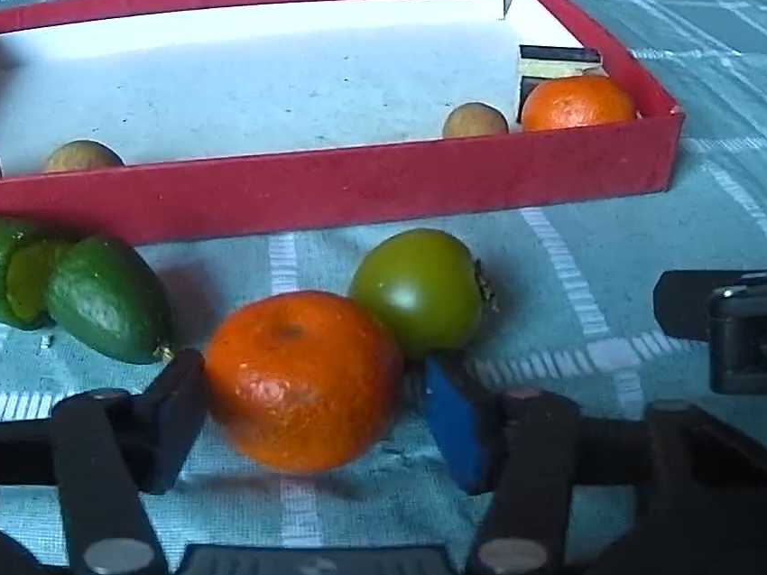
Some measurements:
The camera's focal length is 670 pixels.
To place the orange fruit at (x=303, y=371) at the shallow red box at (x=419, y=176), the robot would have to move it horizontally to the right in the image.
Toward the orange fruit at (x=303, y=371), the shallow red box at (x=419, y=176) must move in the image in this vertical direction: down.
the shallow red box at (x=419, y=176) is the destination; in depth from the camera, the orange fruit at (x=303, y=371) goes farther
